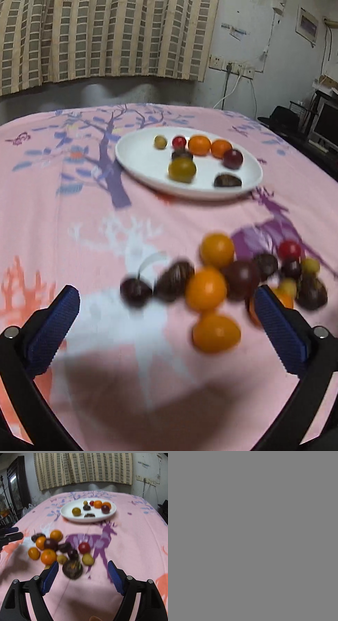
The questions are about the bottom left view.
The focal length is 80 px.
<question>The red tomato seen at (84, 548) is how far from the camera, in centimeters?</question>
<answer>Maybe 18.5 cm.</answer>
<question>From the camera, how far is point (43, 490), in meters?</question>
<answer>It's about 1.139 m away.</answer>
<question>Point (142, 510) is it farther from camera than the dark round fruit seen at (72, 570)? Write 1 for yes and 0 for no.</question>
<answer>1</answer>
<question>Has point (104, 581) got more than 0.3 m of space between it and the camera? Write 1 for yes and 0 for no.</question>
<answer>0</answer>
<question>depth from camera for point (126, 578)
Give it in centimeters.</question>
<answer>That's 6.6 cm.</answer>
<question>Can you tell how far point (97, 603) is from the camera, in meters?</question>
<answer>Close to 0.107 m.</answer>
